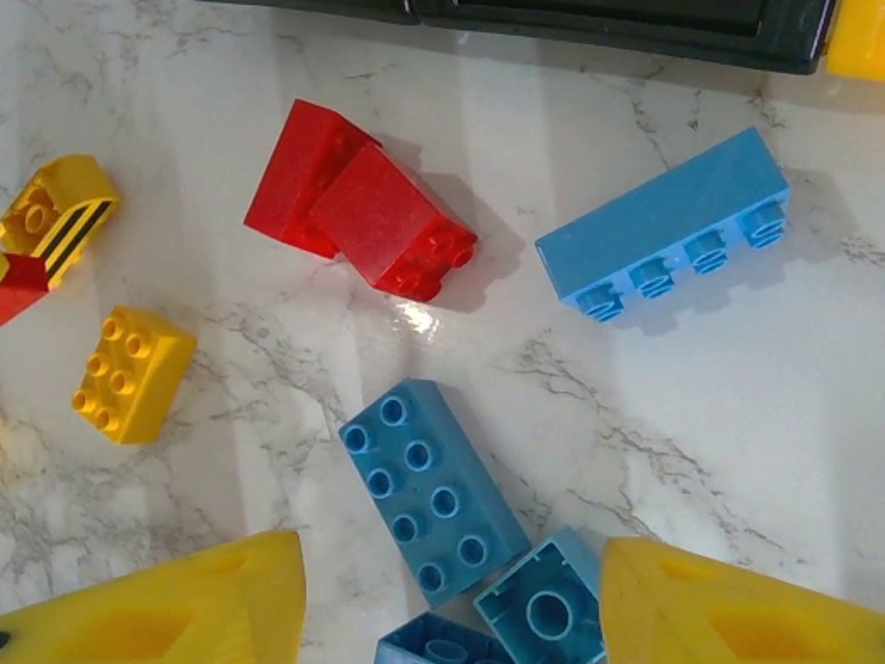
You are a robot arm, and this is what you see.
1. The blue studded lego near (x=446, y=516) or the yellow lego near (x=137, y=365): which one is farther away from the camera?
yellow lego
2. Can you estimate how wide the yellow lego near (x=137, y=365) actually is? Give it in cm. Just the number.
3.7
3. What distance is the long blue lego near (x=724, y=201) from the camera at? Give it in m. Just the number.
0.169
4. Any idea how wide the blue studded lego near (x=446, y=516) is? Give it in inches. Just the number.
1.4
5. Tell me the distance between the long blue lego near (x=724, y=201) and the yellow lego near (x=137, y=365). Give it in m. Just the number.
0.220
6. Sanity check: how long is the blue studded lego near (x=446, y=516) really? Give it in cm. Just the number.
6.1
